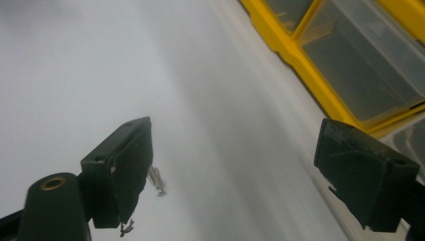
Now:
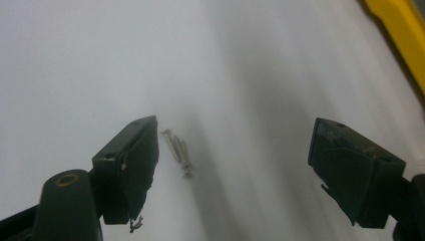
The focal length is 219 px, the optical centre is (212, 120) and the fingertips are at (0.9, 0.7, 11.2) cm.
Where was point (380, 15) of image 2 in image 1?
[291, 64]
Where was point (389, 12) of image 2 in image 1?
[295, 62]
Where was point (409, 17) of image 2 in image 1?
[307, 65]
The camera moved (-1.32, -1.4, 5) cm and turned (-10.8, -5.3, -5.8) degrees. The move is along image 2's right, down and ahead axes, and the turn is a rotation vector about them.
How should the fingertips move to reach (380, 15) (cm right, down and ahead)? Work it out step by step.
Match in image 1: (291, 64)
Lens distortion: small
Without the rotation = (291, 64) rotated by (10.8, 5.3, 5.8) degrees = (329, 24)
Disparity in x = 329 - 380 = -51 px
Pixels from centre = 329 - 212 = 117 px
Depth = (focal length · move right - pixels from centre · move ahead) / disparity = (219 · (-1.32) - 117 · 5) / (-51) = (-289.08 - 585) / (-51) = -874.08 / (-51) = 17.1 cm
Right of the camera ≈ 13.3 cm
Down from the camera ≈ -8.3 cm
Offset = (right, down, depth) - fingertips = (13.3, -8.3, 17.1) - (0.9, 0.7, 11.2) = (12.4, -9.0, 5.9) cm
Between the fingers? no
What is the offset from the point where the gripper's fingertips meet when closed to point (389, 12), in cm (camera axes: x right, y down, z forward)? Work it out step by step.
Match in image 1: (295, 62)
Lens distortion: small
Without the rotation = (295, 62) rotated by (10.8, 5.3, 5.8) degrees = (334, 22)
Disparity in x = 334 - 389 = -55 px
Pixels from centre = 334 - 212 = 122 px
Depth = (focal length · move right - pixels from centre · move ahead) / disparity = (219 · (-1.32) - 122 · 5) / (-55) = (-289.08 - 610) / (-55) = -899.08 / (-55) = 16.3 cm
Right of the camera ≈ 13.4 cm
Down from the camera ≈ -8.1 cm
Offset = (right, down, depth) - fingertips = (13.4, -8.1, 16.3) - (0.9, 0.7, 11.2) = (12.5, -8.8, 5.1) cm
Between the fingers? no
